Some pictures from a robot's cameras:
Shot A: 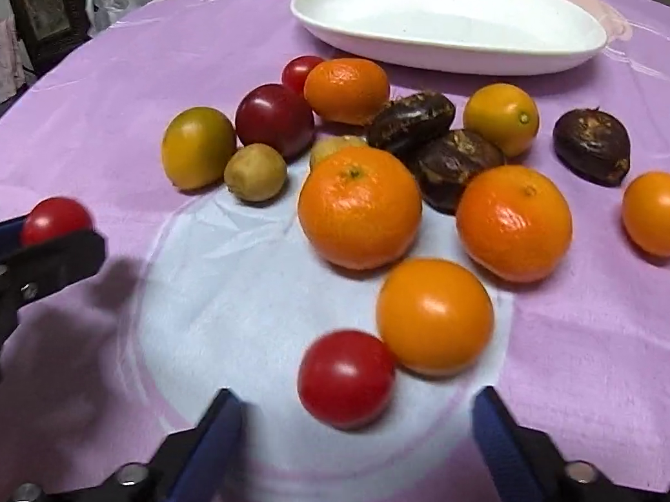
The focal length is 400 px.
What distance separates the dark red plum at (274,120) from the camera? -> Approximately 17.3 centimetres.
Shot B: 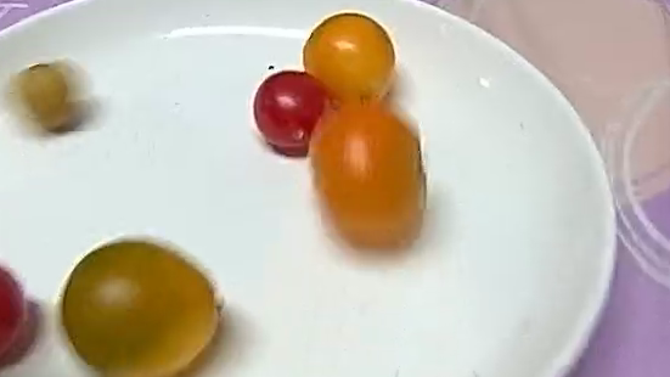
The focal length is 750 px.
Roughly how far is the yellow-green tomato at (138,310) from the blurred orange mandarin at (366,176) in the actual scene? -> About 7.8 centimetres apart.
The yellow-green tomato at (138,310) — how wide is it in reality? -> The yellow-green tomato at (138,310): about 4.0 centimetres.
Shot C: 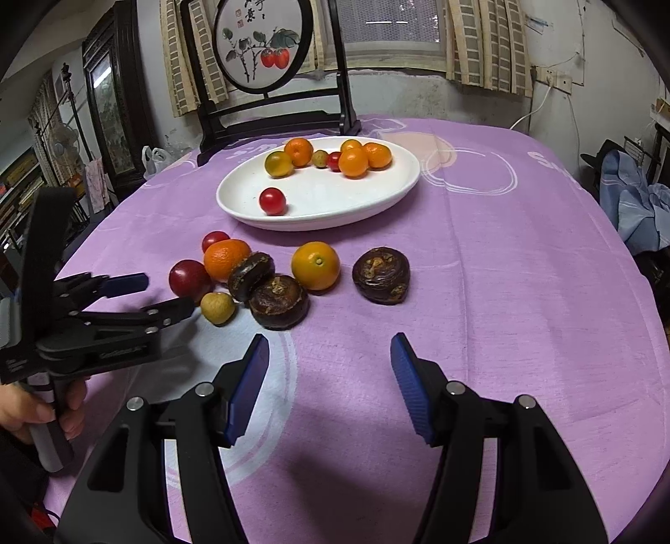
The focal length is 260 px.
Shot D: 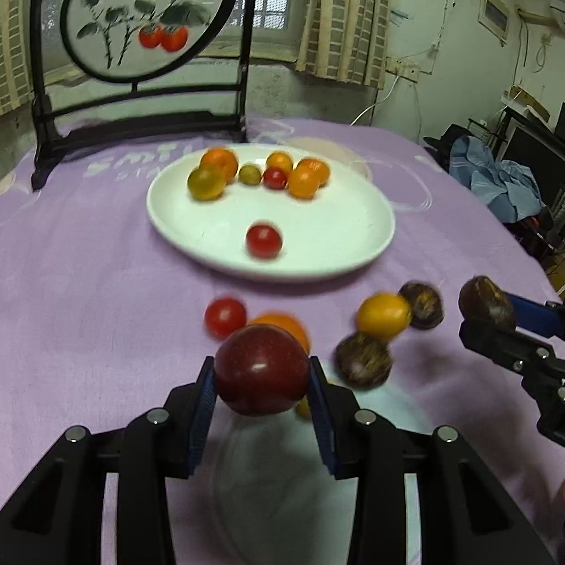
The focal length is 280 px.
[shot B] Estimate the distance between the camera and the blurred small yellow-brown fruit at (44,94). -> Approximately 26.5 centimetres.
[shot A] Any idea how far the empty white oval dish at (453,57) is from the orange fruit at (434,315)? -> It's about 16.5 centimetres.
